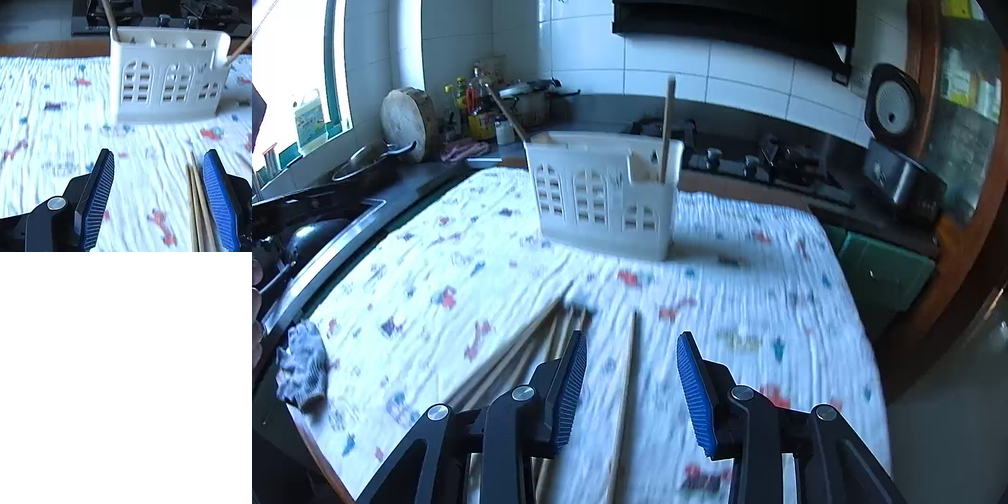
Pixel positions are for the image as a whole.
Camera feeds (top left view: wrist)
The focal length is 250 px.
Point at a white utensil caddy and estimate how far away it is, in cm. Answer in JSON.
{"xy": [170, 74], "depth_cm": 36.1}
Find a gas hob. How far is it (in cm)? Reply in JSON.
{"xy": [160, 16], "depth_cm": 83.8}
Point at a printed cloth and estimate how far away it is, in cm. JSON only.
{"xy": [27, 139], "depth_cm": 33.8}
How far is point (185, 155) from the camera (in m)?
0.360
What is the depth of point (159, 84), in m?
0.368
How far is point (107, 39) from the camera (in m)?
0.667
